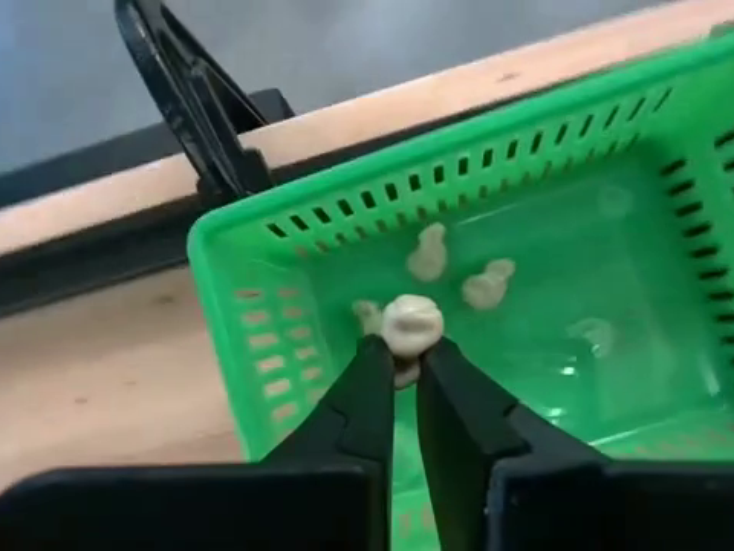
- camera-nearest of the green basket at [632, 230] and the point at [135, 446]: the green basket at [632, 230]
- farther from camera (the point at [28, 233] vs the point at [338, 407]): the point at [28, 233]
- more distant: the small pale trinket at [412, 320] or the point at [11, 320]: the point at [11, 320]
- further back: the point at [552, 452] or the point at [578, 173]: the point at [578, 173]
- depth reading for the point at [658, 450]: 148 mm
